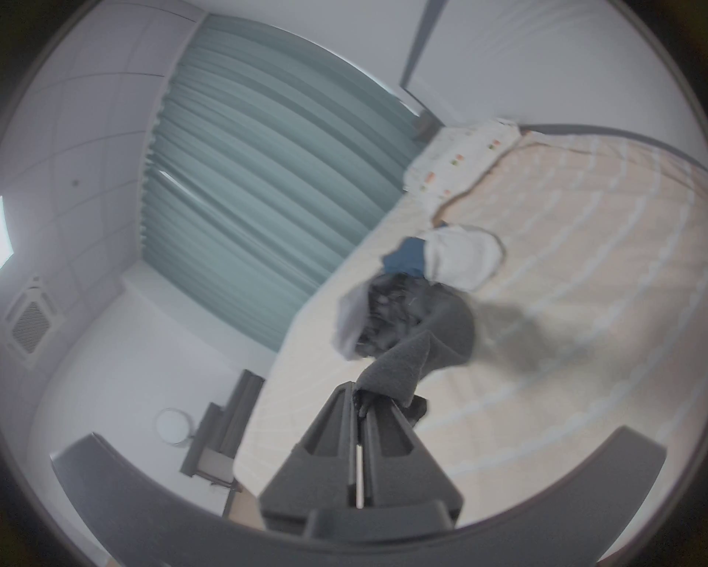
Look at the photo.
The depth at point x=290, y=122 is 112 centimetres.
The straight-line distance between point x=372, y=181 and point x=290, y=122 is 77 centimetres.
Of point x=220, y=319 and point x=235, y=161, the camera is farther from point x=220, y=319.
The real-world distance between point x=370, y=169 and point x=220, y=319 is approximately 282 centimetres.
